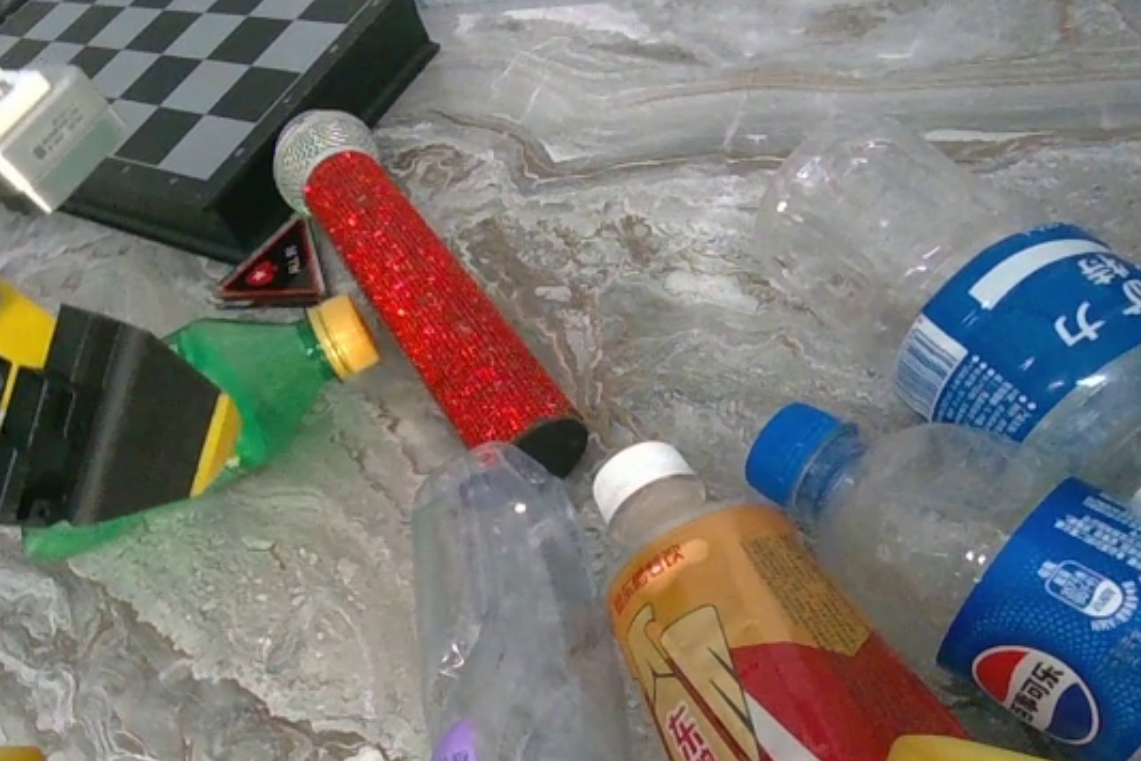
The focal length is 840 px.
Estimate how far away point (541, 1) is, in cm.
48.5
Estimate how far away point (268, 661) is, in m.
0.298
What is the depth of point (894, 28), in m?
0.369
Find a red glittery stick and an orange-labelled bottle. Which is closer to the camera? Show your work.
Red glittery stick: at (428, 298), depth ≈ 31.5 cm
Orange-labelled bottle: at (759, 704), depth ≈ 18.2 cm
Comparison: 18.2 < 31.5
Closer: orange-labelled bottle
